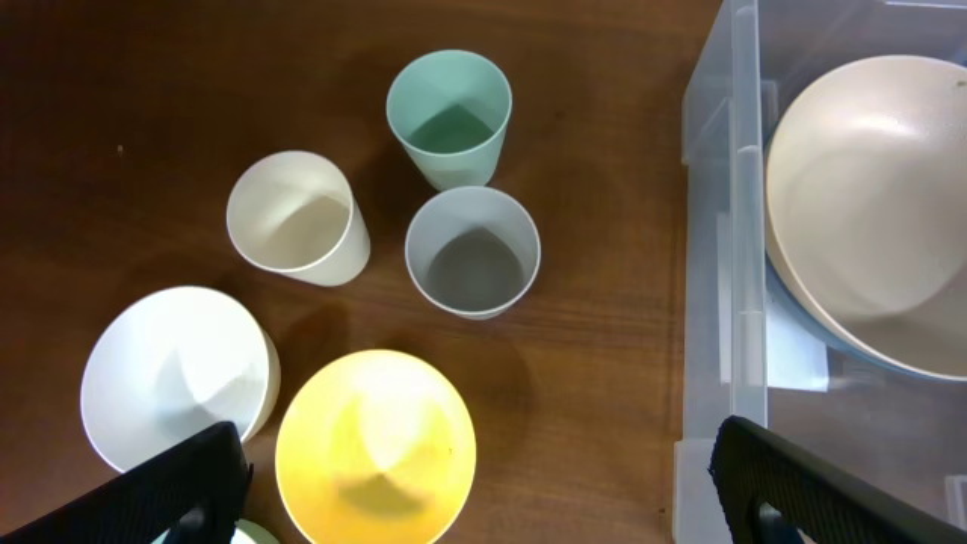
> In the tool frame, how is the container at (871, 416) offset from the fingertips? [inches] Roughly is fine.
right by 10 inches, down by 6 inches and forward by 7 inches
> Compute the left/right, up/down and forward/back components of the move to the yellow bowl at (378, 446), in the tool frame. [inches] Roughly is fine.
left by 3 inches, down by 7 inches and forward by 7 inches
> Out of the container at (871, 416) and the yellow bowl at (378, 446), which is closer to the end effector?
the yellow bowl
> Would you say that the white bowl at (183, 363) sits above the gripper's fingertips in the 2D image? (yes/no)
yes
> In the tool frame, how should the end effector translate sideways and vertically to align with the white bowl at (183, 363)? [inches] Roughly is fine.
left by 9 inches and down by 6 inches
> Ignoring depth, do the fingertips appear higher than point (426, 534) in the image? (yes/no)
yes
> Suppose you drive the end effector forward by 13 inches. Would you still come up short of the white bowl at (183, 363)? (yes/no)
no
